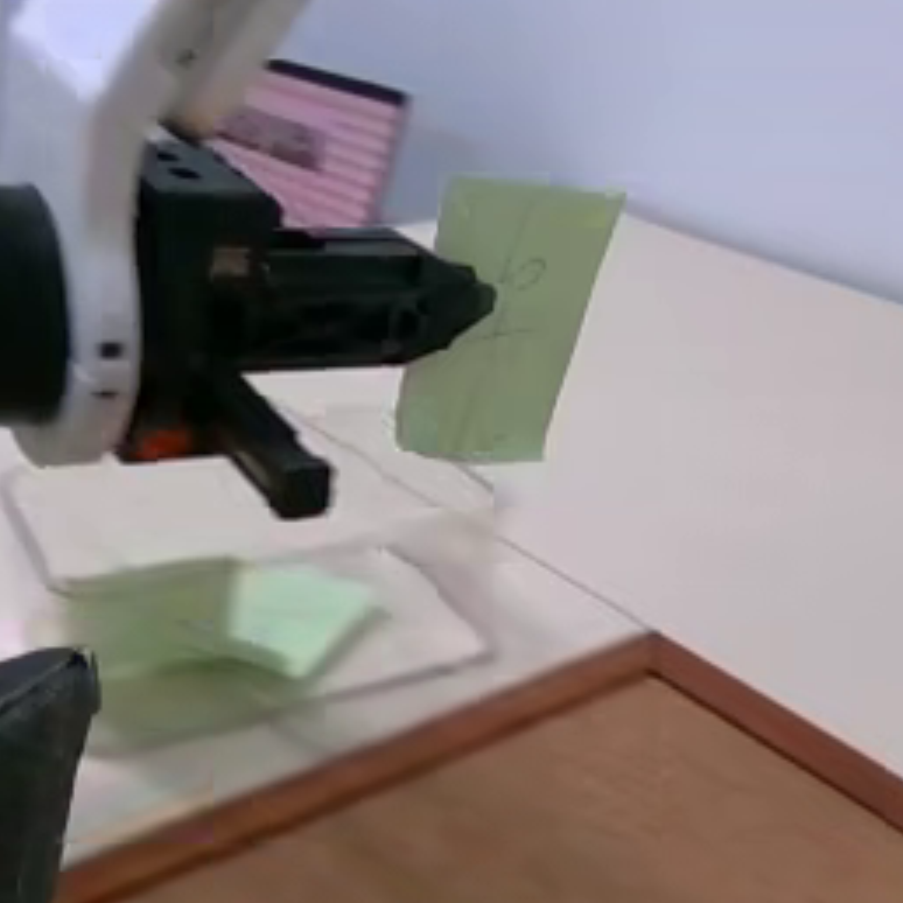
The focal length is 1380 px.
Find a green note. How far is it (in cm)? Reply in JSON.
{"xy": [481, 404], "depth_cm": 36.3}
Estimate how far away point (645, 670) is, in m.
0.425
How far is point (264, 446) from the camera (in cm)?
27.8
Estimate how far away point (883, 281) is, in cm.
80.3
